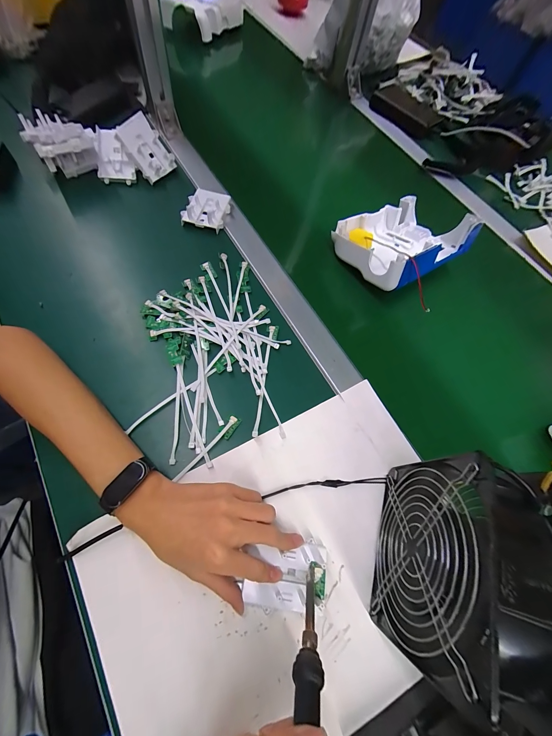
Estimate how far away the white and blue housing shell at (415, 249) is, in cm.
43.2
